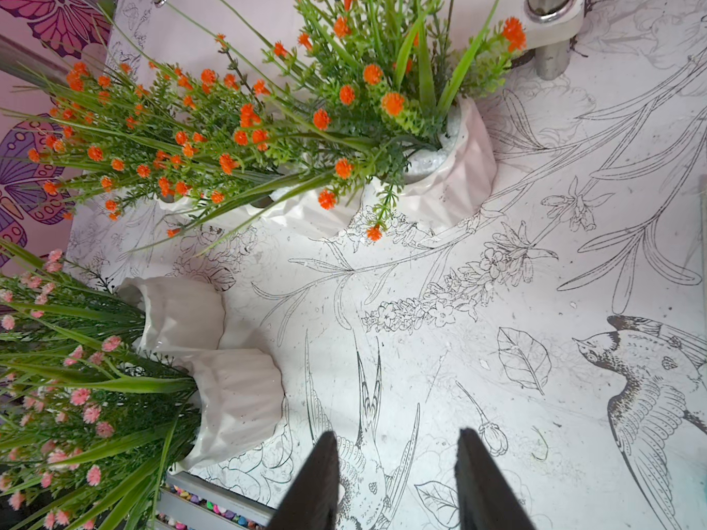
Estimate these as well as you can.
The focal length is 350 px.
Prompt: Please report the distance between the lens and the point at (323, 380). [centimetres]
Response: 33.9

Prompt: Work out whether the point at (4, 195) or the point at (609, 198) is the more distant one.
Response: point at (4, 195)

Prompt: Give me the depth of the point at (338, 435). [centimetres]
Response: 32.1

Prompt: How far apart, point to point, are the point at (588, 177) and the point at (338, 435), in centimetres?
Response: 28.7

Prompt: Depth reading at the point at (37, 472), in centimetres?
Response: 28.0

Prompt: What's the camera depth reading for the point at (492, 378), in centimetres?
Response: 25.5

Prompt: Range to the point at (588, 177), in centimetres?
Response: 23.5

